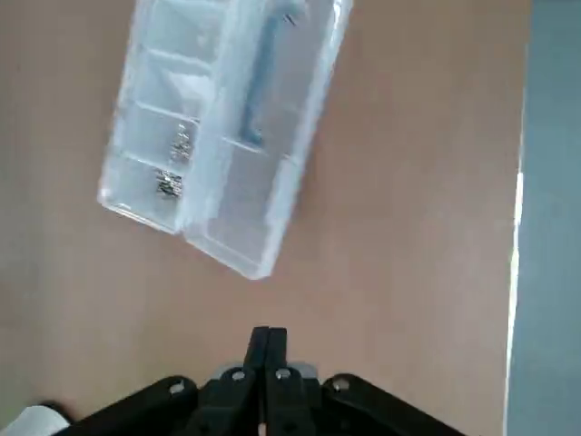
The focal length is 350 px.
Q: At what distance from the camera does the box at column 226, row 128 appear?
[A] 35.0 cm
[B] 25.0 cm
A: [A]
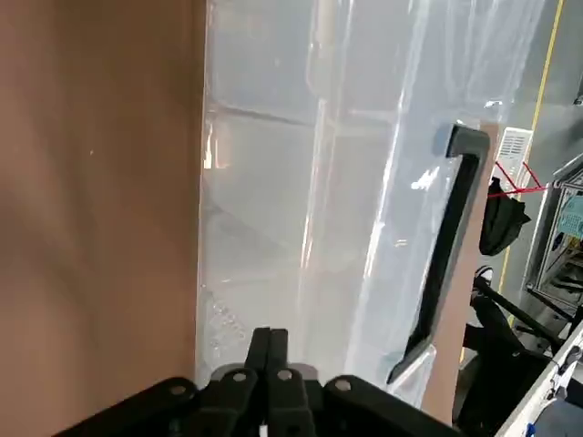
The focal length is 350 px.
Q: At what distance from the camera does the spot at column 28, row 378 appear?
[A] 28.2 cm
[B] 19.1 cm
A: [B]
